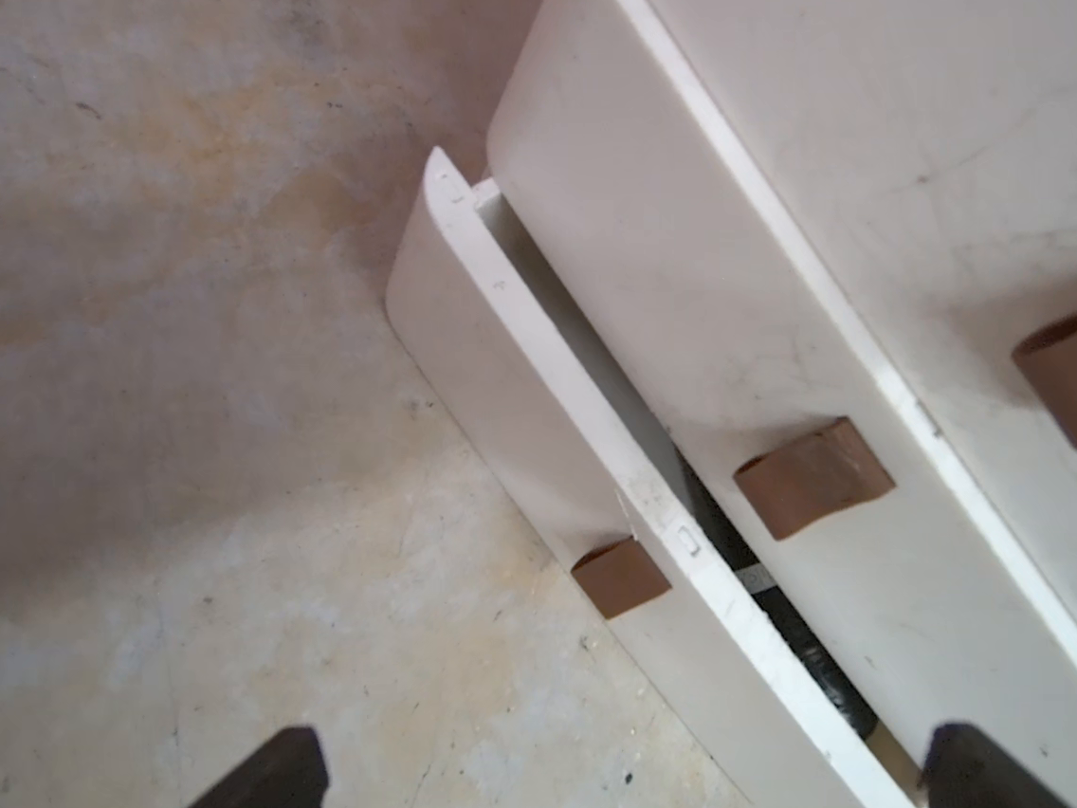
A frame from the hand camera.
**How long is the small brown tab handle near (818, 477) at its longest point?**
3.4cm

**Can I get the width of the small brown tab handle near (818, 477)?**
2.0cm

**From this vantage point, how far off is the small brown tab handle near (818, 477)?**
16.1cm

